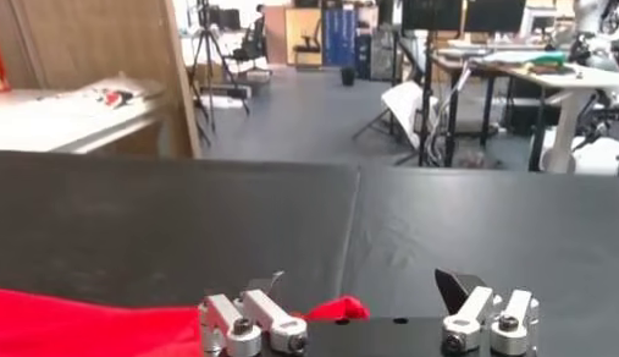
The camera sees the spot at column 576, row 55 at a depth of 2162 millimeters.
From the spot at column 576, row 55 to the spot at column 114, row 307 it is 2604 millimeters.
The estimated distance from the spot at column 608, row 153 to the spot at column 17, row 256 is 2921 millimeters.
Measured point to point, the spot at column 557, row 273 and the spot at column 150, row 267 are 389 millimeters apart.
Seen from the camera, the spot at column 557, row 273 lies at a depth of 356 millimeters.
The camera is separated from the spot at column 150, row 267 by 402 millimeters.
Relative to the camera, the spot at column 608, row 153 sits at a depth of 2363 millimeters.
